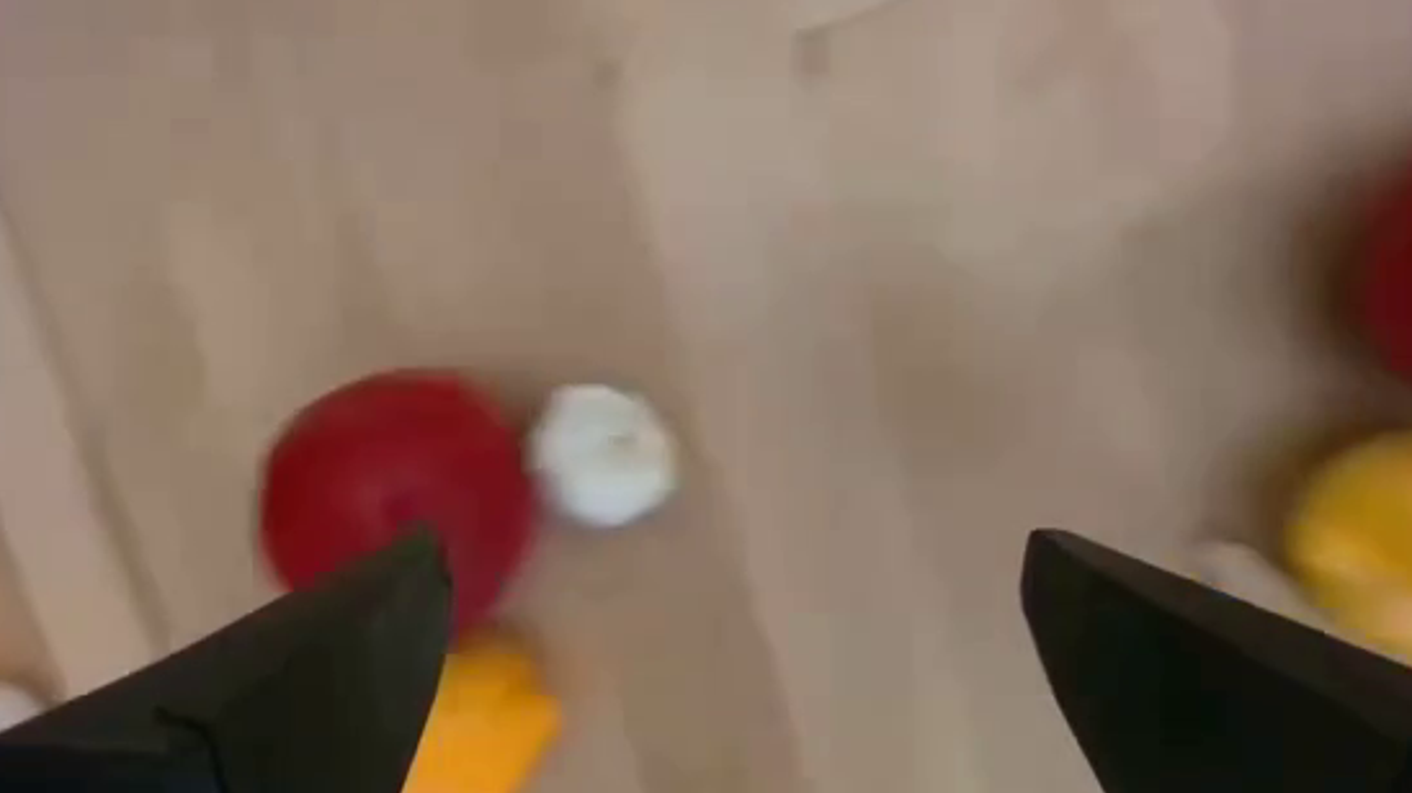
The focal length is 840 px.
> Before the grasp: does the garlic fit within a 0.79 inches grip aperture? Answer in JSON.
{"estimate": false}
